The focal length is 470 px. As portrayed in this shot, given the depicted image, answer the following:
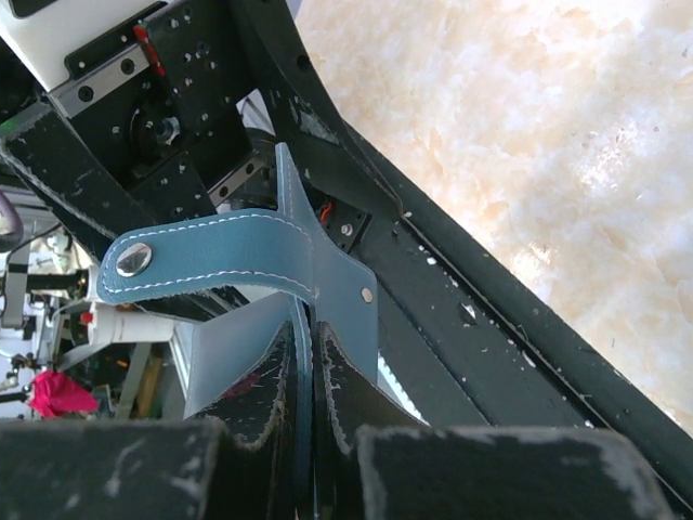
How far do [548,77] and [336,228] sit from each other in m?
0.267

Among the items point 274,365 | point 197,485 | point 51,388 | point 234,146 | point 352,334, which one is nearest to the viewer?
point 197,485

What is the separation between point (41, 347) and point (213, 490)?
3.555 meters

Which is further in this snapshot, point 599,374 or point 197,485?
point 599,374

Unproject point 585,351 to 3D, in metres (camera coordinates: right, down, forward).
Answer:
(0.166, 0.064, 0.332)

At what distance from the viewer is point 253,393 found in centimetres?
8.6

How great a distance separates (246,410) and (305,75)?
16.7 cm

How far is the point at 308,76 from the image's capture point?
207 mm

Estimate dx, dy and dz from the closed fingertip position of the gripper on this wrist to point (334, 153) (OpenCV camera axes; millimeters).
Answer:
(6, -70, 66)

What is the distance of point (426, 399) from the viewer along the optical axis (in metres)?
0.428

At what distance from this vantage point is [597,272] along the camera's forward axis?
1.073ft

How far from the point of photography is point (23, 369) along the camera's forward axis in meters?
2.691

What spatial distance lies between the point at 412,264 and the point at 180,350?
66.2 centimetres

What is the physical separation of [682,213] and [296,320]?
0.276 meters

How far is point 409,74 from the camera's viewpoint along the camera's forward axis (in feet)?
1.595

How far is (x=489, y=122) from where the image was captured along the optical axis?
405 mm

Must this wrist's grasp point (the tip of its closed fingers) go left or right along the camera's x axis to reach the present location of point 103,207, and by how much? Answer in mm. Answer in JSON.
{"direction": "left", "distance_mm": 77}

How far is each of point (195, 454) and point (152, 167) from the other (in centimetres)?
19.2

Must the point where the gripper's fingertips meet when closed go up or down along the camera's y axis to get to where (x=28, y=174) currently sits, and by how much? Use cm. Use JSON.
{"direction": "up", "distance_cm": 5.0}

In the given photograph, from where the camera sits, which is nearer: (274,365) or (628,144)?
(274,365)

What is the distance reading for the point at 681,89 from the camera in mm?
296

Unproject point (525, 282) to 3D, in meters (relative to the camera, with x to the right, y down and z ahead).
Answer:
(0.138, 0.017, 0.368)

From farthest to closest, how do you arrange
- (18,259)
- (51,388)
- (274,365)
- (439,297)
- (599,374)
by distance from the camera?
(51,388)
(18,259)
(439,297)
(599,374)
(274,365)

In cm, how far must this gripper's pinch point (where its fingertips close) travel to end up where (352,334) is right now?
2.2

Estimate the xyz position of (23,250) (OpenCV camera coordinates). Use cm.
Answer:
(-53.4, -1.5, 74.0)

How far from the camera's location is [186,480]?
3.0cm

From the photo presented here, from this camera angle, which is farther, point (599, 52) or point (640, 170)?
point (599, 52)
